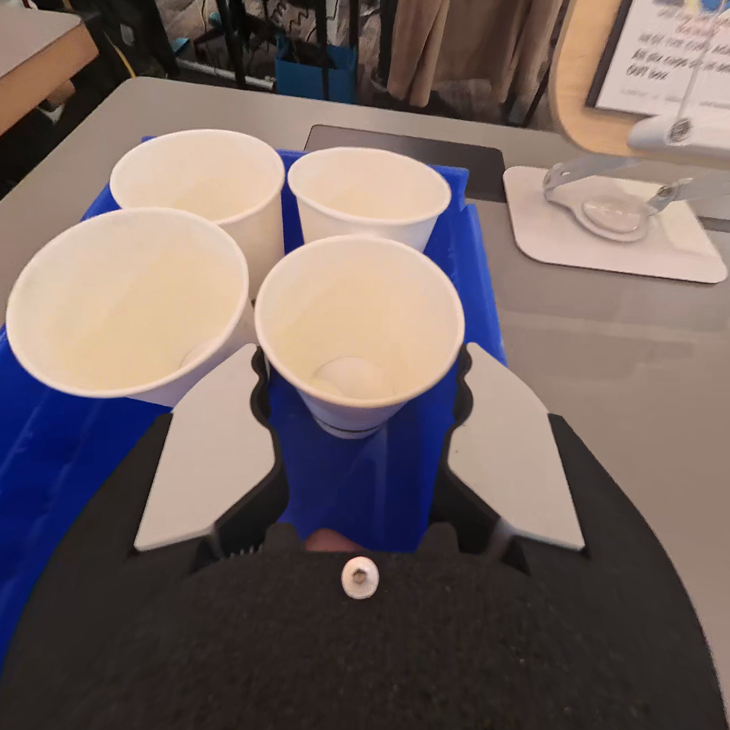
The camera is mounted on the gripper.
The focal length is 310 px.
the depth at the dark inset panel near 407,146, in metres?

0.400 metres

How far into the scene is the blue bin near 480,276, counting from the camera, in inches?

6.3 inches

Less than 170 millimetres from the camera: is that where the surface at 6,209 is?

no

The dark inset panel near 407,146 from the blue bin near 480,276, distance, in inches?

13.3 inches

